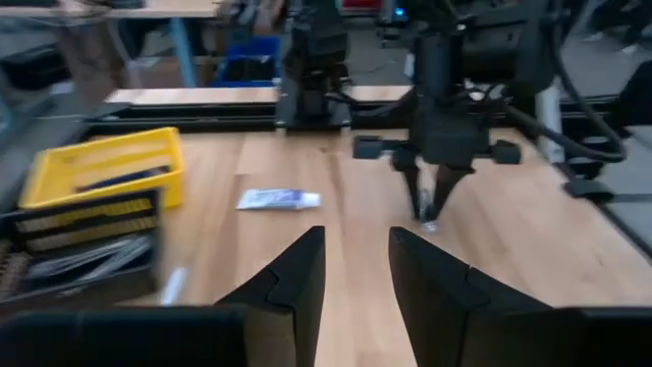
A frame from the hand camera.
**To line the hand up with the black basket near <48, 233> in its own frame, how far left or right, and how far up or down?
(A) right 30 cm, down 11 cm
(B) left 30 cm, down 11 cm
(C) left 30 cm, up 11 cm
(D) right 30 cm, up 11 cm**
B

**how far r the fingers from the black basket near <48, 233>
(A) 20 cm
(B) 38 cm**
B

